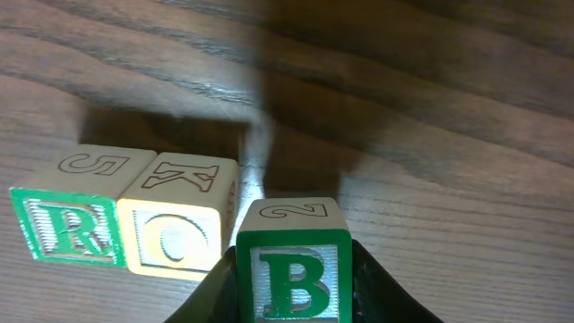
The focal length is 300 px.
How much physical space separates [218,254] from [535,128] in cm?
11.4

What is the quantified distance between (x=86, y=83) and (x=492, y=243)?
167 mm

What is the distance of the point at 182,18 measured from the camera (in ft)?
0.29

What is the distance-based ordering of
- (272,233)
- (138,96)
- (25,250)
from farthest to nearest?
(25,250)
(138,96)
(272,233)

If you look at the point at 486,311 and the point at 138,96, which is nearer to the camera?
the point at 138,96

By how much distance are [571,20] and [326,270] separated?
0.10 meters

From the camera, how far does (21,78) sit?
9.9 cm

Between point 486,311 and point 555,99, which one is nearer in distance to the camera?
point 555,99

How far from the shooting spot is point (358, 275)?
7.6cm

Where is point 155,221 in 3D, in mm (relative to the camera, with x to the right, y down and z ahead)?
(-38, 17, 86)

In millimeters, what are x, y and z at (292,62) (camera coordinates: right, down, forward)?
(2, -31, 94)

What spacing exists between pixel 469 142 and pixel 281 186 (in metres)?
0.07

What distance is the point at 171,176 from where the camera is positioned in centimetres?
9.5

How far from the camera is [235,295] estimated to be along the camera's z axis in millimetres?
79

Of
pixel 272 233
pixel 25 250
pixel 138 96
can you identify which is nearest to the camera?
pixel 272 233

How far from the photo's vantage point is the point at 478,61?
93 mm

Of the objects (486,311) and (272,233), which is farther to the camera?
(486,311)

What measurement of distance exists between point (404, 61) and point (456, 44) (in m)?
0.02

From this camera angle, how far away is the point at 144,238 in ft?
0.29

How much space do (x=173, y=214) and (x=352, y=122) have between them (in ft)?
0.21

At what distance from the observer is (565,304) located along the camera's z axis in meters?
0.14

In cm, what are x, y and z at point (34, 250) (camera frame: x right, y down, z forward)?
(-7.9, 2.8, 9.3)

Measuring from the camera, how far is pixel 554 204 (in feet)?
0.38
